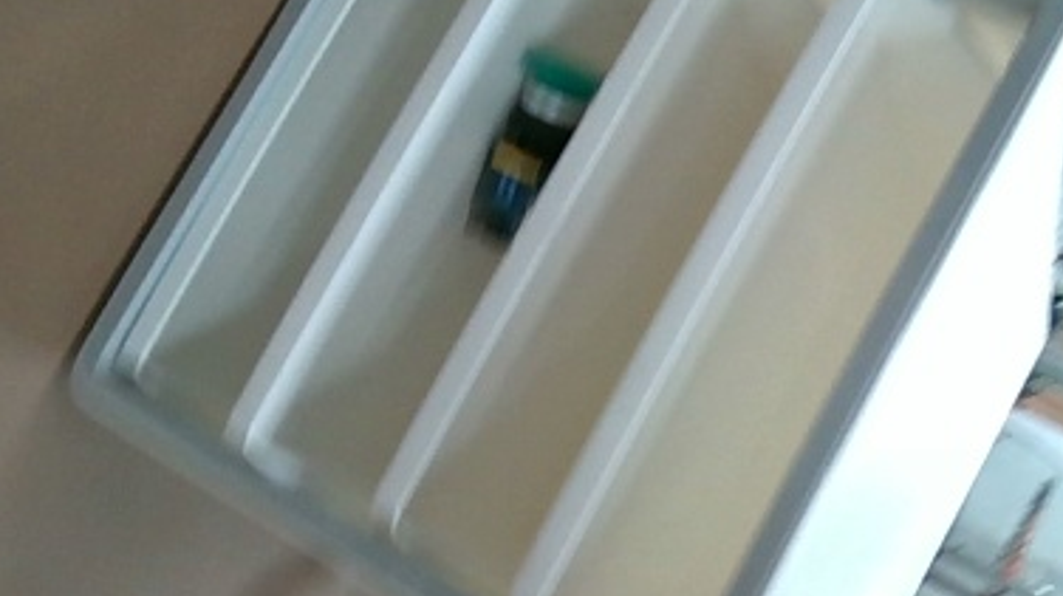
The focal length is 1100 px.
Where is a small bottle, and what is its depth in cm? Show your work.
Location: (527, 136)
Edge pixels: (481, 231), (567, 59)
Size in the image = sqrt((567 - 481)**2 + (231 - 59)**2) = 192 px
Real size ~ 7.7 cm
Depth = focal length * real size / size in the image = 1100 * 7.7 / 192 = 44.1 cm
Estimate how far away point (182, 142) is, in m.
0.426
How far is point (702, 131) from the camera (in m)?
0.400
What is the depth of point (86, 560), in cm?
48.2
